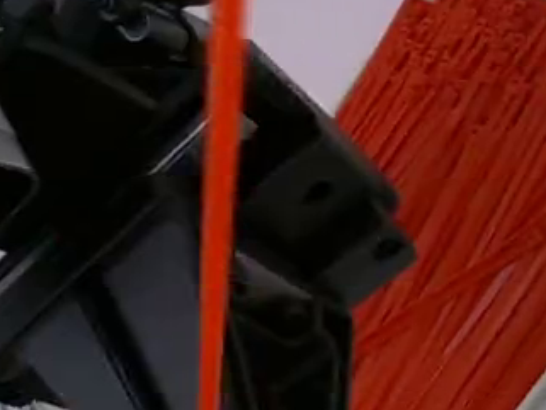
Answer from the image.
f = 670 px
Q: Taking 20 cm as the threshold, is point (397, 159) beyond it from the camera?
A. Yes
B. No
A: A.
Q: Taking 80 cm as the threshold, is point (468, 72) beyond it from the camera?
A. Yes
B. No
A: B.
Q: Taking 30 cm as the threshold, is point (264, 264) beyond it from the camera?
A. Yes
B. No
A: B.
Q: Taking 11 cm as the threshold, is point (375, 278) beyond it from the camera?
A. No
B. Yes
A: B.
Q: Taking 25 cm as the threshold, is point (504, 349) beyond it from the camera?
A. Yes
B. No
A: A.
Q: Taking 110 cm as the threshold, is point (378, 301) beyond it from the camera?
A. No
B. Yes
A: A.
